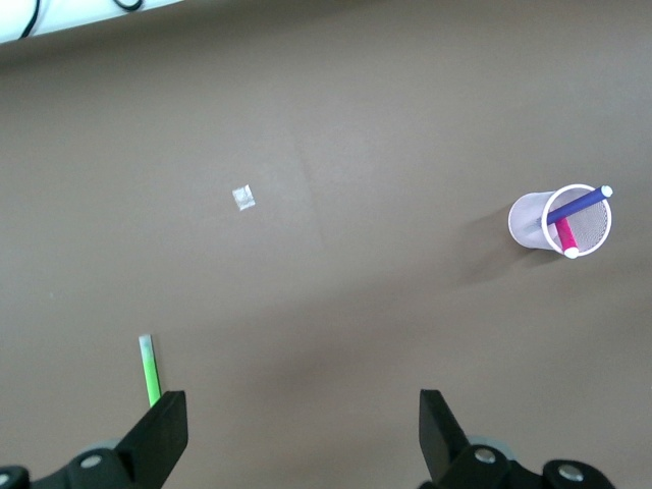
The camera sees the holder at (527, 219) at a depth of 53 centimeters.
The camera sees point (392, 457) at a depth of 59 centimeters.
The camera sees the small pale scrap at (241, 198) at a depth of 56 centimeters.
The camera sees the green pen at (152, 368) at a depth of 56 centimeters.
The camera sees point (518, 167) at a depth of 57 centimeters.
The camera sees point (30, 350) at a depth of 56 centimeters.
The distance from the camera to point (246, 370) is 57 centimeters.
